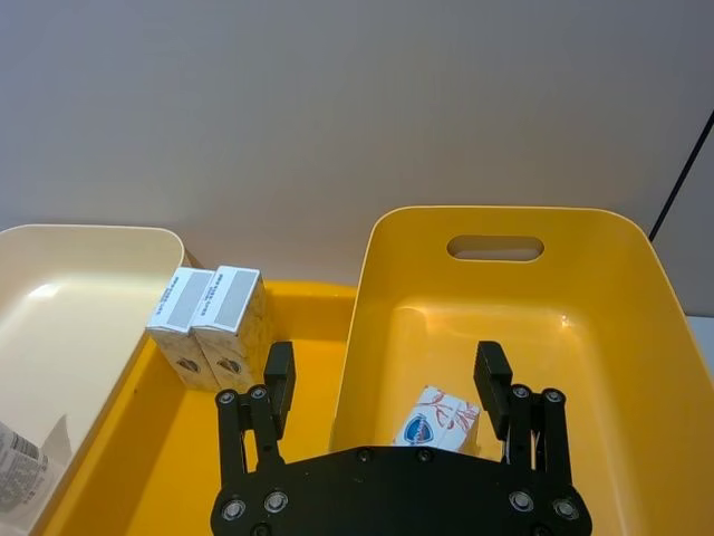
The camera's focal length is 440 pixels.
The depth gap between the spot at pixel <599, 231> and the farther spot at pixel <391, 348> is 6 centimeters.
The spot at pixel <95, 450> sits 29 centimeters from the camera.
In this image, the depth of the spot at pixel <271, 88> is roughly 31 centimeters.
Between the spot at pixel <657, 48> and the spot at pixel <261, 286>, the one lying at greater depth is the spot at pixel <261, 286>.
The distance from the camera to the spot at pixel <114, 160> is 38 centimeters.
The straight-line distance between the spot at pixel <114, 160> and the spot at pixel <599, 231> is 41 centimeters.
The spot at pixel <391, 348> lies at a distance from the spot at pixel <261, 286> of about 13 centimeters.
